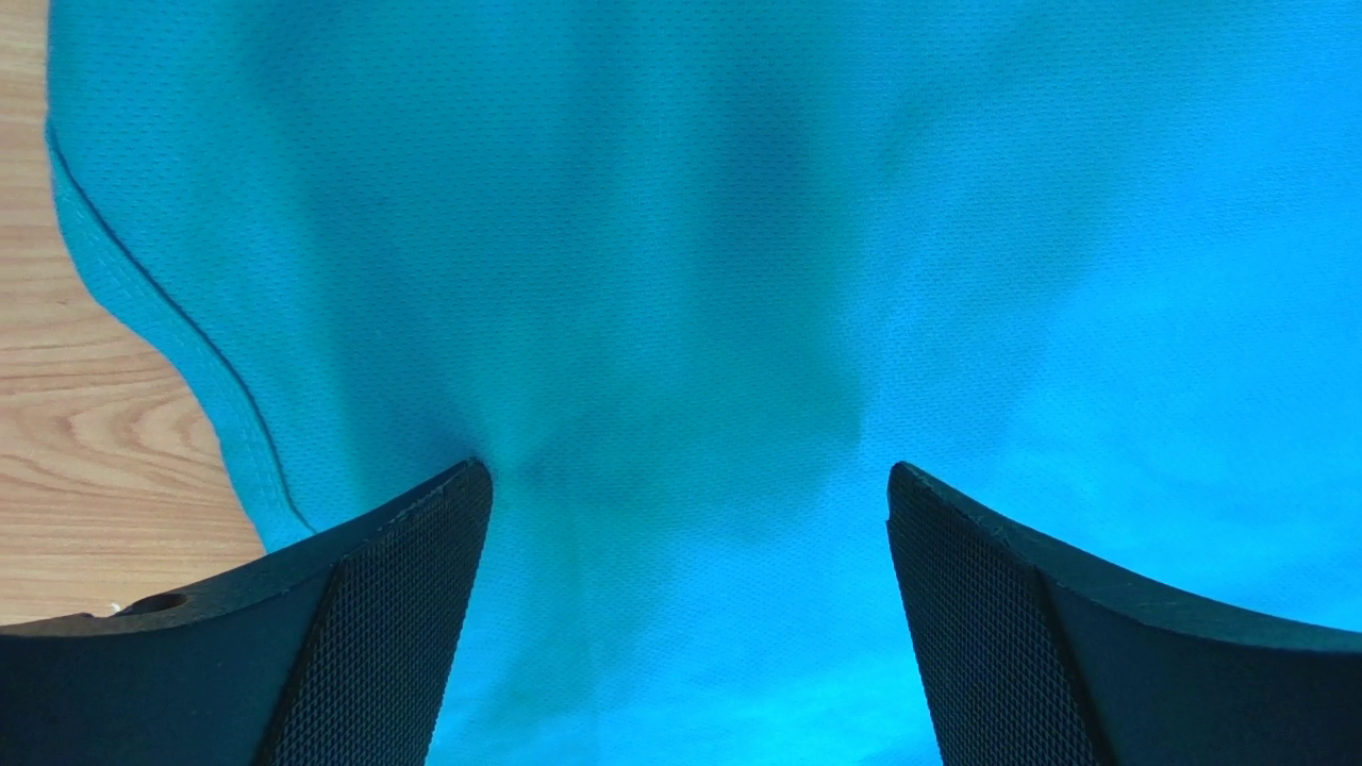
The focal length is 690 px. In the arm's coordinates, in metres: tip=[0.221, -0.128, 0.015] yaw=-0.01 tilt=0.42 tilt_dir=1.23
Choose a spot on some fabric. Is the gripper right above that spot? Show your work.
Fabric: at (687, 287)
Going straight down, the gripper lands at: (680, 451)
Offset right in the image ~ 0.002 m
Offset up in the image ~ 0.040 m
Image right, in the arm's axes = (cos(yaw), sin(yaw)) = (cos(-0.01), sin(-0.01)) = (1.000, -0.010)
Image up, in the arm's axes = (-sin(yaw), cos(yaw)) = (0.010, 1.000)
Move = offset right * image right + offset up * image up = 0.002 * (1.000, -0.010) + 0.040 * (0.010, 1.000) = (0.002, 0.040) m
Goal = tip + move = (0.221, -0.128) + (0.002, 0.040) = (0.223, -0.088) m
Length of the move = sqrt(0.002**2 + 0.040**2) = 0.040 m
Lined up (within 0.02 m)? 0.040 >= 0.02, so no
